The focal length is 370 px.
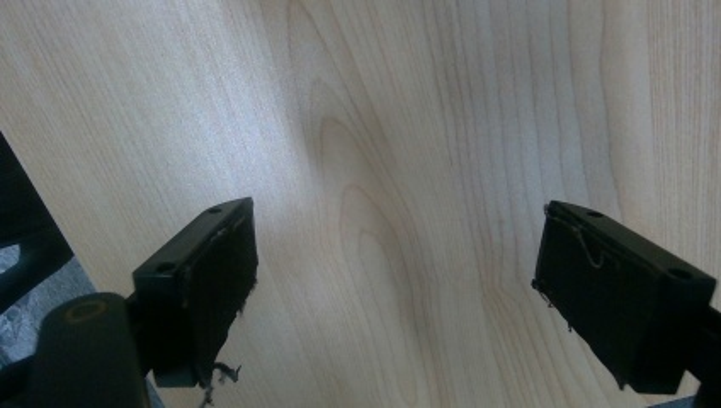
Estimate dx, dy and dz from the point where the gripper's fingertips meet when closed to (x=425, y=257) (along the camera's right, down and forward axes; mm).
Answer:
(22, 18, 59)

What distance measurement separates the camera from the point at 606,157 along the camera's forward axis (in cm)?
16.0

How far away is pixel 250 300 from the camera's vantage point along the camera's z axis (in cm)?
17.4

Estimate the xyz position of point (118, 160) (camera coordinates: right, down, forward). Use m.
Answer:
(-0.100, -0.018, 0.151)

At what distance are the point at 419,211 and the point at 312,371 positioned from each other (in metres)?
0.099

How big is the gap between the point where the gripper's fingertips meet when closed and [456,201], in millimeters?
62

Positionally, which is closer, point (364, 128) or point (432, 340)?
point (364, 128)

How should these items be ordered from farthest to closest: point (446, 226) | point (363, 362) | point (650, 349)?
point (363, 362) > point (446, 226) > point (650, 349)

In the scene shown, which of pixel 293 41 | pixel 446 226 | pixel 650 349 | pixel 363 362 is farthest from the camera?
pixel 363 362

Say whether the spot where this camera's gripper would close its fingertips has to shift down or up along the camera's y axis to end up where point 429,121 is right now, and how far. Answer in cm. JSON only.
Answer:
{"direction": "up", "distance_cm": 4.0}

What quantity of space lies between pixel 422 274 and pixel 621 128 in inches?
4.19

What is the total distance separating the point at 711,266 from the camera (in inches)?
7.08

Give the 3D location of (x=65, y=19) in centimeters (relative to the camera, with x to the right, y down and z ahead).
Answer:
(-10.8, -6.8, 13.5)

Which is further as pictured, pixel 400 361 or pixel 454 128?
pixel 400 361

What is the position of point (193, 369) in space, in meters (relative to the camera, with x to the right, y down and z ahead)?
(-0.032, 0.032, 0.070)

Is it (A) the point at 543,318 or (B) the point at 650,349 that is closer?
(B) the point at 650,349

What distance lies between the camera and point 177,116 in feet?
0.483

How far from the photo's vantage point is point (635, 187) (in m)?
0.165

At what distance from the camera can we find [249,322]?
0.177 metres

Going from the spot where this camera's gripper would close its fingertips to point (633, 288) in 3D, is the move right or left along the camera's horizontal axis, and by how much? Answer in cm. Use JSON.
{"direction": "right", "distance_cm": 4.3}

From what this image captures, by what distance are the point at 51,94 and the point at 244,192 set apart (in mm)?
81

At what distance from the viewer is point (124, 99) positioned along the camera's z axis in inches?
5.68

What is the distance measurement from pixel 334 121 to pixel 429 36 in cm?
4.9

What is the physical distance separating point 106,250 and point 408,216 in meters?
0.135

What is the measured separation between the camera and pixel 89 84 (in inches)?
5.59

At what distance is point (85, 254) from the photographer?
0.536 feet

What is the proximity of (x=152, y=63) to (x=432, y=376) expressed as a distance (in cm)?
19.3
